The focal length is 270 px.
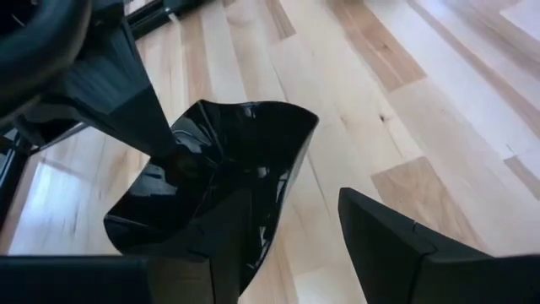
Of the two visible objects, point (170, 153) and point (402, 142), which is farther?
point (402, 142)

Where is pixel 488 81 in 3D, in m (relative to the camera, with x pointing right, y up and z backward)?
(0.185, 0.063, -0.231)

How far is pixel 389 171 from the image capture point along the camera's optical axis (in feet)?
0.738

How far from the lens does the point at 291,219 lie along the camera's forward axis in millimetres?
236

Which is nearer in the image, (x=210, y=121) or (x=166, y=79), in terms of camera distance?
(x=210, y=121)

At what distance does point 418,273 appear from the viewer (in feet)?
0.192

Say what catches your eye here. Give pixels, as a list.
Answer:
- plate (228,160)

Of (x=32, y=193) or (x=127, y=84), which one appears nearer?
(x=127, y=84)

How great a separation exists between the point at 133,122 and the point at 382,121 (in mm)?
205

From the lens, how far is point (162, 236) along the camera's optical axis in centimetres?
13.3

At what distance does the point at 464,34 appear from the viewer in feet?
0.862

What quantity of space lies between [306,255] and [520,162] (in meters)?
0.169

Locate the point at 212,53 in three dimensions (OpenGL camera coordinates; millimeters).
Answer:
(-89, 151, -407)

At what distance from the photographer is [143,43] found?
511 millimetres

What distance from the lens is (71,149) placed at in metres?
0.423

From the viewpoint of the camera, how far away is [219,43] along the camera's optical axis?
41.4cm

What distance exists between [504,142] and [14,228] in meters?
0.571

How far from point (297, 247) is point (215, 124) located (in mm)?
126
